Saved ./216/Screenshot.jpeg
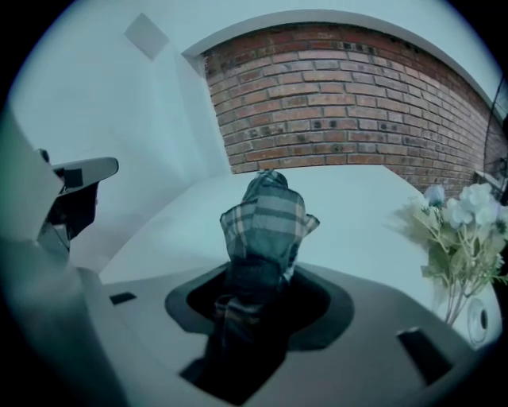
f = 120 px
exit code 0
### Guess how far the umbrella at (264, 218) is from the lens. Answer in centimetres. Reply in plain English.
Approximately 7.4 centimetres.

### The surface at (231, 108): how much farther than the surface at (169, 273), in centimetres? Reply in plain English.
Just about 38.4 centimetres.

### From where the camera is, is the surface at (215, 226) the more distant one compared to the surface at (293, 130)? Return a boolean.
false

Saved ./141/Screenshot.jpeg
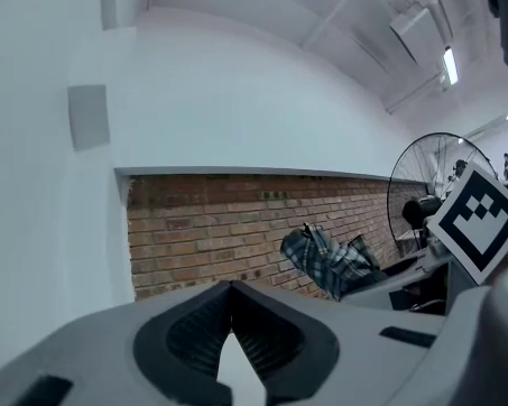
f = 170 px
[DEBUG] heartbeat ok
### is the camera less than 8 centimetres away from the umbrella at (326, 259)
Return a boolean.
false

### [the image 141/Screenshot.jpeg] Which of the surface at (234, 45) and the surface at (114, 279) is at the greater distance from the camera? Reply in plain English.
The surface at (234, 45) is the farther one.

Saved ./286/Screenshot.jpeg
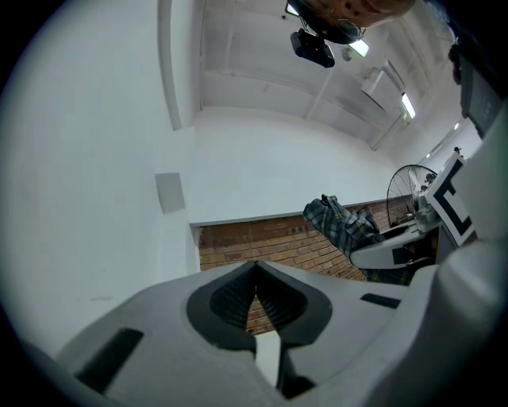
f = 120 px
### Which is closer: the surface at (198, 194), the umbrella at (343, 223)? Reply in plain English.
The umbrella at (343, 223) is nearer the lens.

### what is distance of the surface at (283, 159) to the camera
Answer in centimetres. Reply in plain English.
I'd say 111.0 centimetres.

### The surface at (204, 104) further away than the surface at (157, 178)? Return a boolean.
true

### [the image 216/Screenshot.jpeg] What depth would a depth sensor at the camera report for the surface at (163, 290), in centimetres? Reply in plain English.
I'd say 12.1 centimetres.

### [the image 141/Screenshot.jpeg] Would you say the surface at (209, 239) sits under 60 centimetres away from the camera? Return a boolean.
false

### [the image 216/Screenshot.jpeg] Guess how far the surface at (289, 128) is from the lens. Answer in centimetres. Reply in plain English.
53.3 centimetres.

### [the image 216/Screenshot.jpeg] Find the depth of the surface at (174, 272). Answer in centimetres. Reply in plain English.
I'd estimate 15.3 centimetres.

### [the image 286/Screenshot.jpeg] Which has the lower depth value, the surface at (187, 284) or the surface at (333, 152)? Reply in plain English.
It's the surface at (187, 284).

